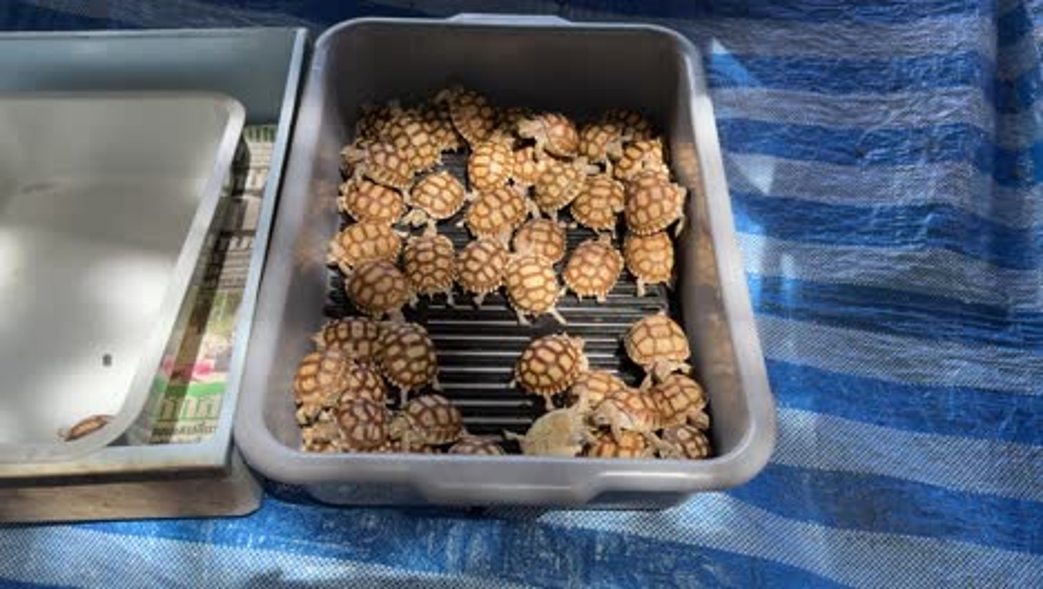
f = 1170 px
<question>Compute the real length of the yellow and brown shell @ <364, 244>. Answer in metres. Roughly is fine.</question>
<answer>approximately 0.06 m</answer>
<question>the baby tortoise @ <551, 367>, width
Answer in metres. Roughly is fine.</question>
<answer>approximately 0.04 m</answer>
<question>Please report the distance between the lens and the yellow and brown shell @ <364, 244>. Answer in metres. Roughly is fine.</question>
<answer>approximately 0.99 m</answer>
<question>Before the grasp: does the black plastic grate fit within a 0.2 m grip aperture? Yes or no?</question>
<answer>no</answer>
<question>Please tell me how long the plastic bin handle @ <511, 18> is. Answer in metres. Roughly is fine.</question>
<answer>approximately 0.11 m</answer>
